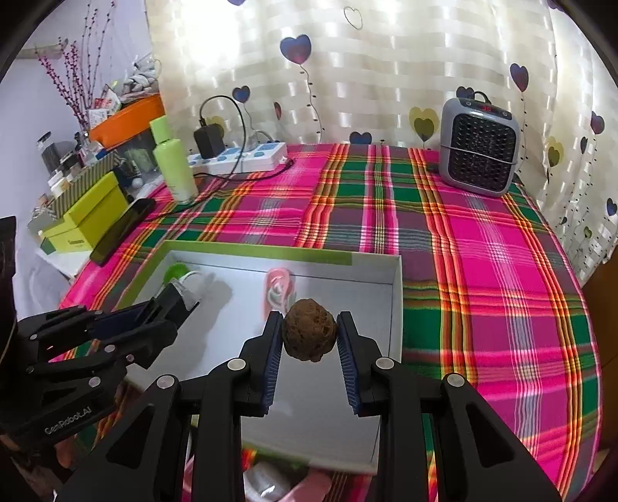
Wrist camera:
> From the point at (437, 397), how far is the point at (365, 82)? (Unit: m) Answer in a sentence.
Between the point at (437, 397) and the point at (365, 82), the distance is 0.479m.
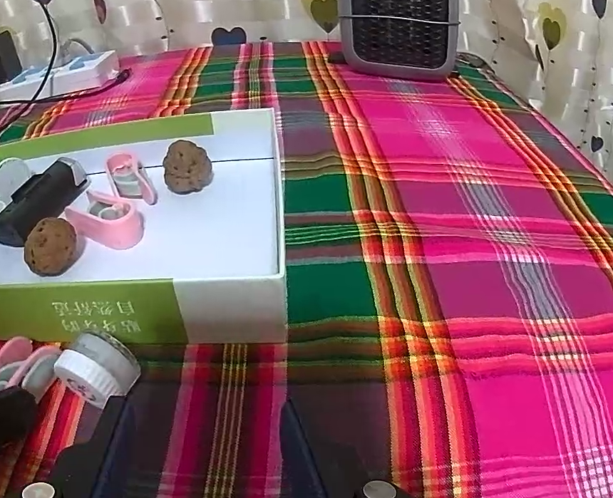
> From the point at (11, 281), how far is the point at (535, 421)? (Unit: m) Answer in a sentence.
Between the point at (11, 281) and the point at (535, 421), the distance is 0.248m.
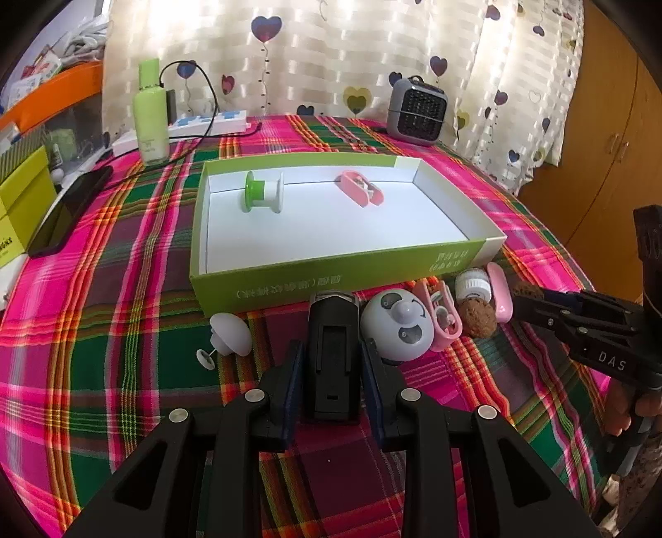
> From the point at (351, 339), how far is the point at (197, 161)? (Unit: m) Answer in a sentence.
Between the point at (351, 339) and the point at (197, 161), the distance is 0.295m.
